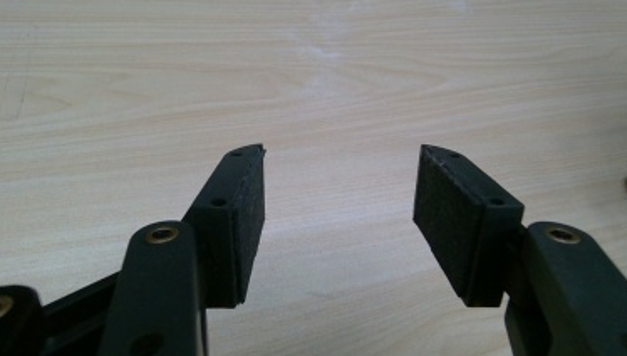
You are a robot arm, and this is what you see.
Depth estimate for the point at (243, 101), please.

22.0 centimeters.

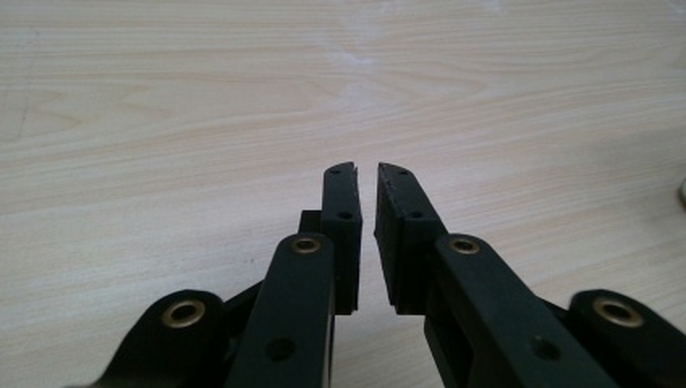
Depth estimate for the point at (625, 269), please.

17.4 centimeters.

